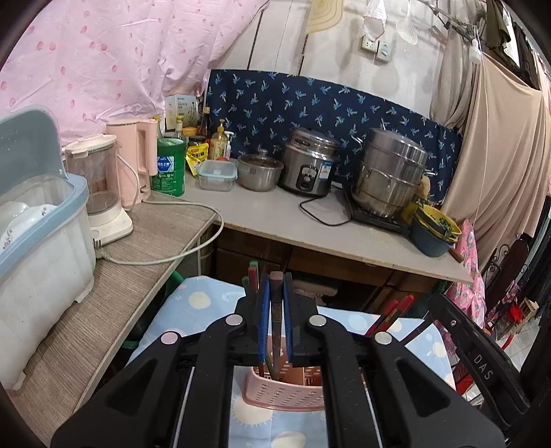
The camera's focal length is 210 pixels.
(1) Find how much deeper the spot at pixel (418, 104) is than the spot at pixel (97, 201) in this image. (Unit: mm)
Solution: 510
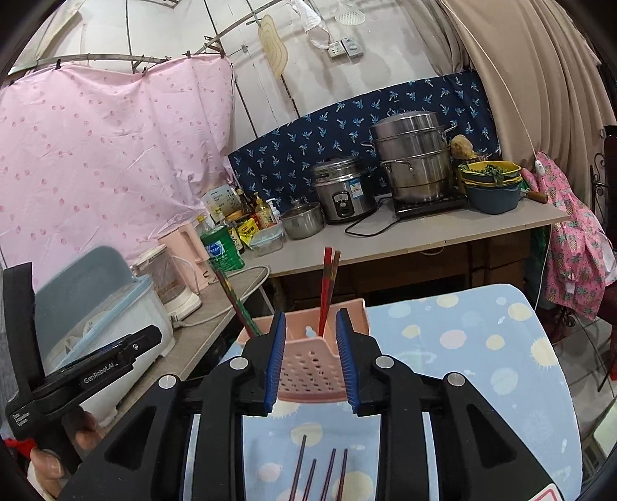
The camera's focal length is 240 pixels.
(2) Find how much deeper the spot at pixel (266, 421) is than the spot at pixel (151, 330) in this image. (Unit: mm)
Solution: 157
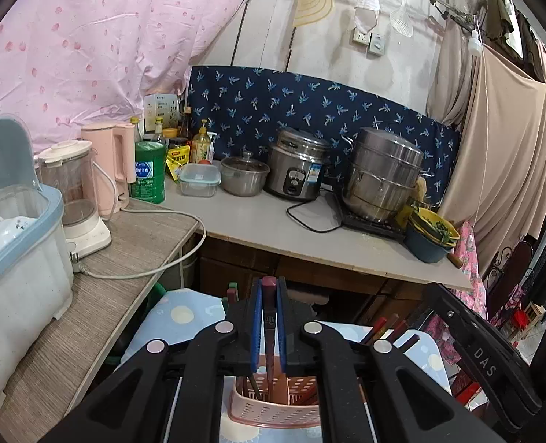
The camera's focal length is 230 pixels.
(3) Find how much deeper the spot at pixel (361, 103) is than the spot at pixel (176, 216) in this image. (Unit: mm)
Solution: 317
